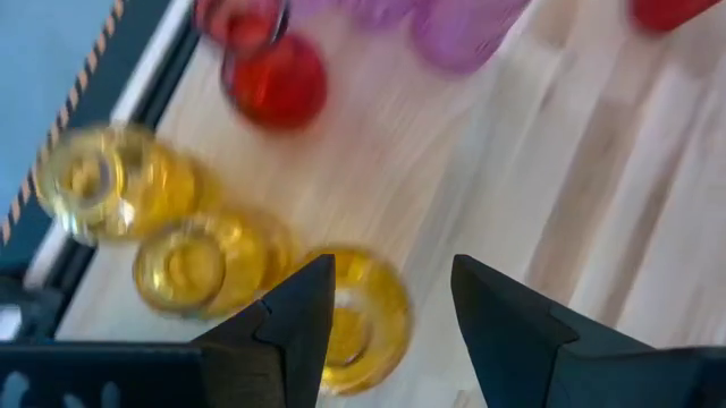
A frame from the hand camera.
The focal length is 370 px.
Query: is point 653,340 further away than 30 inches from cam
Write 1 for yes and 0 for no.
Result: 0
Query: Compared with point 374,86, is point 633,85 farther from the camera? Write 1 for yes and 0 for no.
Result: 1
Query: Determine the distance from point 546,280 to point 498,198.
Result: 3.1 inches
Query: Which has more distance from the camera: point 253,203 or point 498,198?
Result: point 498,198
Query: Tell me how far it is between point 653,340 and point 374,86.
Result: 12.1 inches
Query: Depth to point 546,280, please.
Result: 11.9 inches
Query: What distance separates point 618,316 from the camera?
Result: 11.9 inches
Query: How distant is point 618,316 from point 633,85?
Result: 7.8 inches
